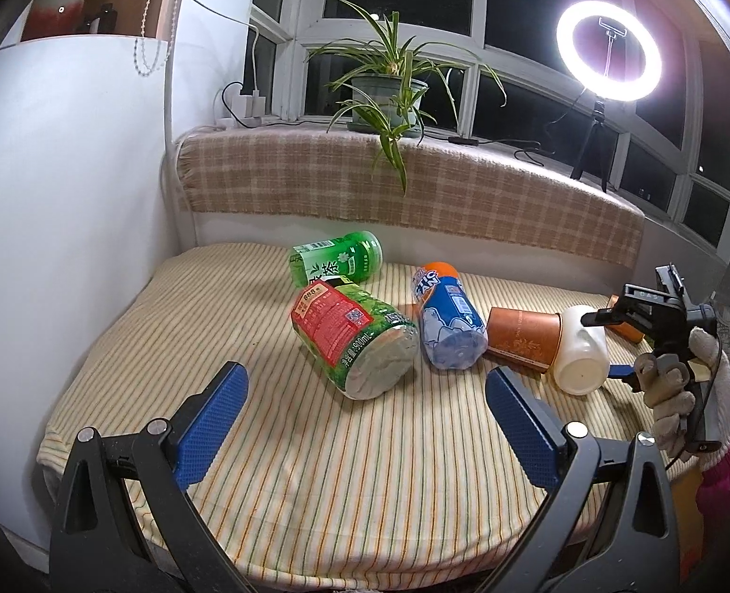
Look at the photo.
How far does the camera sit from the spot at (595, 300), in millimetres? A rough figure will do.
The camera is 453mm from the spot at (595, 300).
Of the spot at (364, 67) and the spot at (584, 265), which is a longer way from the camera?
The spot at (584, 265) lies farther out.
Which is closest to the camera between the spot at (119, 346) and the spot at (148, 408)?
The spot at (148, 408), by the look of it.
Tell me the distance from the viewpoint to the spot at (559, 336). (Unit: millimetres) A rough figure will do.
The spot at (559, 336) sits about 259mm away.
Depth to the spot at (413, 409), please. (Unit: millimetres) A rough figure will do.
About 255mm.
